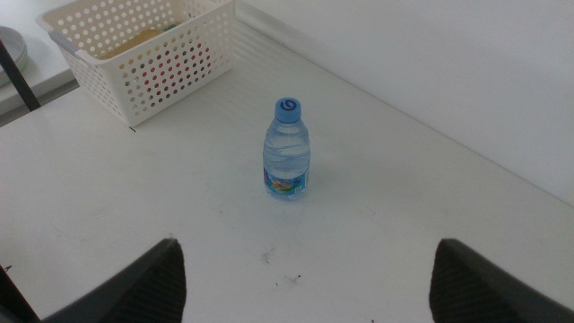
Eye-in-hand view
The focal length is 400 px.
[request] Teleop here, how wide is the bottle @ 285,146 so I can set the jaws?
[reply] 5.8 centimeters
[request] How far does the bottle @ 285,146 lie from the point of view of this shot?
[reply] 50.0 centimeters
